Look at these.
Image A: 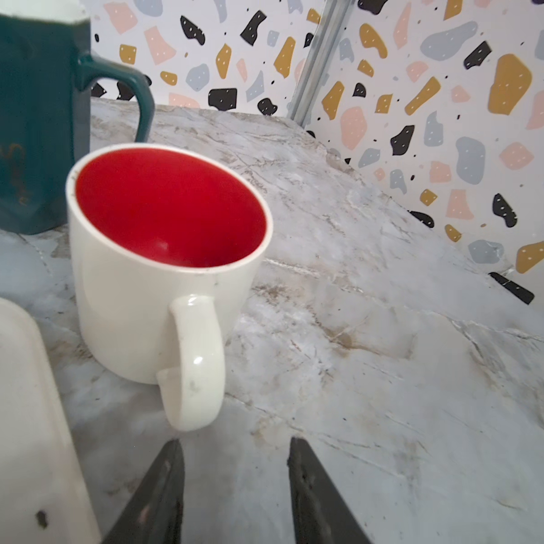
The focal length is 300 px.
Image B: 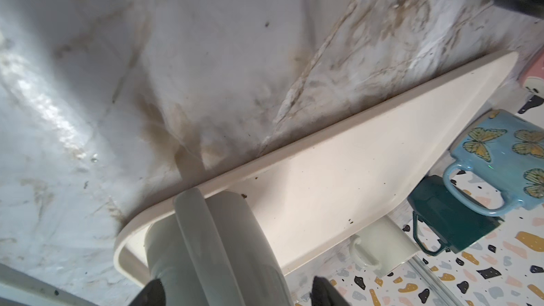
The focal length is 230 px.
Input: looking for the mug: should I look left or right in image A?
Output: Left.
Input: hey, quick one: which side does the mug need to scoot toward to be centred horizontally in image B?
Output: Left.
